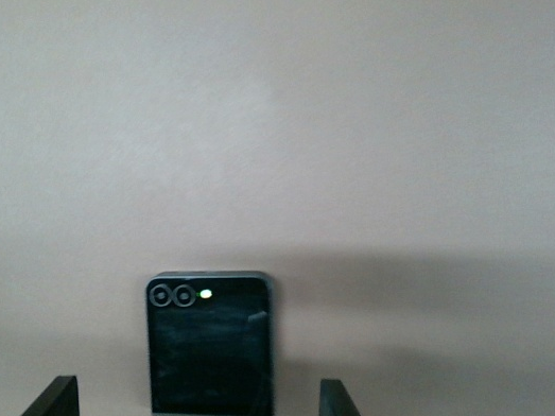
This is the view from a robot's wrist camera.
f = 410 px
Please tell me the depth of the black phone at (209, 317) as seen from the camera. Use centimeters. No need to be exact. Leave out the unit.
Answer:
23
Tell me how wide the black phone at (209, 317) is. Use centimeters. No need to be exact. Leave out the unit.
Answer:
7
